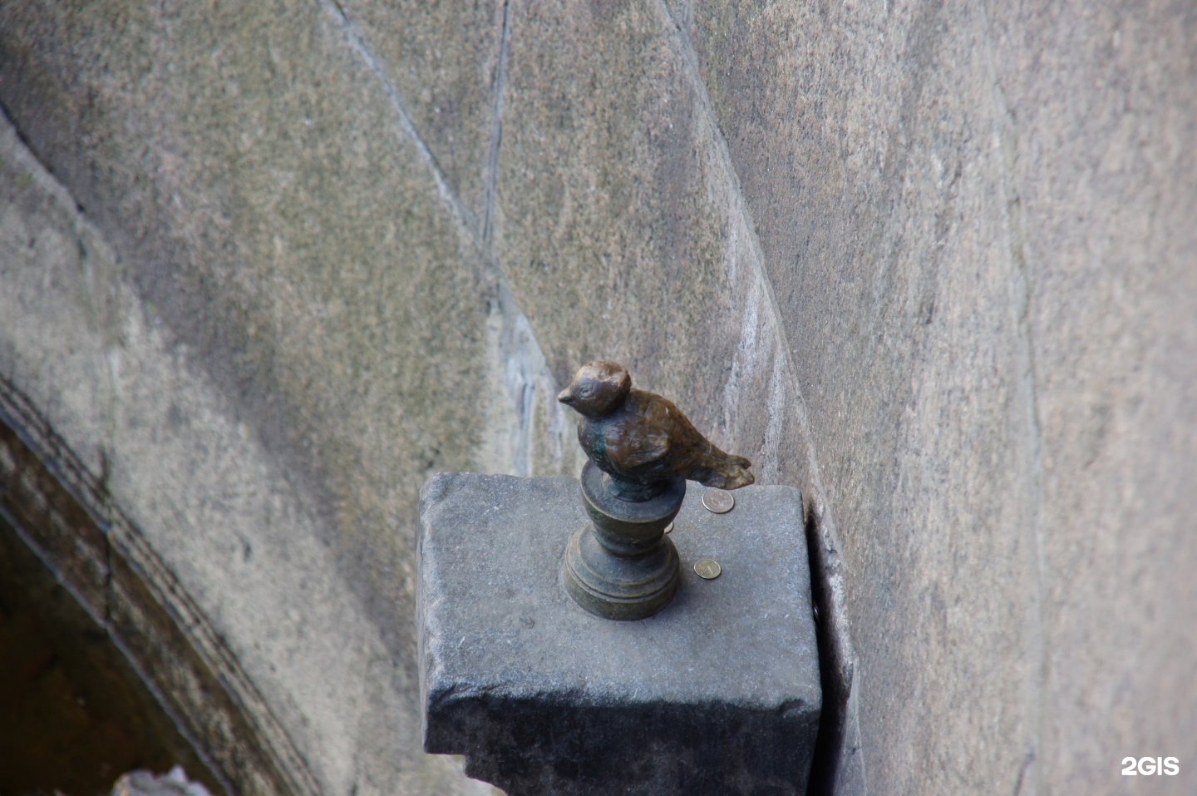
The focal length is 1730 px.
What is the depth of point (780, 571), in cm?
118.6
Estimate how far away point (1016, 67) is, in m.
0.877
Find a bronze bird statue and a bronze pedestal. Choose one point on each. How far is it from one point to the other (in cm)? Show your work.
Bronze bird statue: pixel (643, 436), depth ≈ 106.6 cm
Bronze pedestal: pixel (623, 550), depth ≈ 114.4 cm
Offset in the image plane ≈ 7.8 cm
Depth offset = 114.4 - 106.6 = 7.8 cm
Straight-line distance = √(offset in the image plane² + depth offset²) = √(7.8² + 7.8²) = 11.0 cm
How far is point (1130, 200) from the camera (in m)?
0.784
